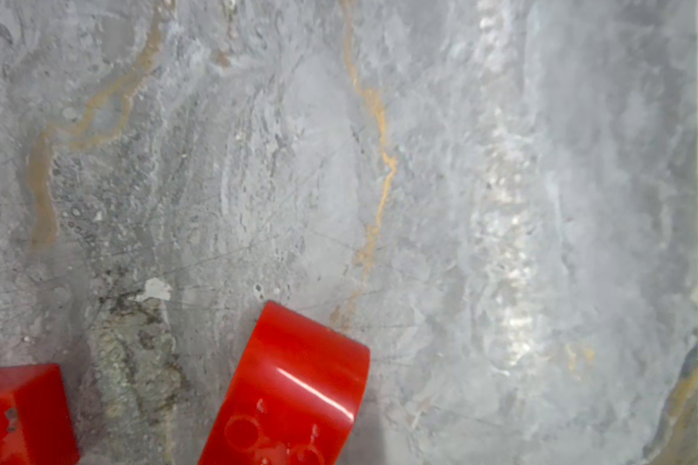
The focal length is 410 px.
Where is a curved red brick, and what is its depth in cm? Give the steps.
Location: (282, 420)
Endpoints: (225, 397), (342, 449)
Apparent span = √((342 − 225)² + (449 − 397)²) = 128 px
Physical span ≈ 2.8 cm
Distance from the camera = focal length × physical span / apparent span = 410 × 2.8 / 128 = 9.0 cm
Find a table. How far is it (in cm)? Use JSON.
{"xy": [294, 115], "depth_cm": 10.6}
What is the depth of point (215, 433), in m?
0.093
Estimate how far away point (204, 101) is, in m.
0.107
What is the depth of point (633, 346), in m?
0.109
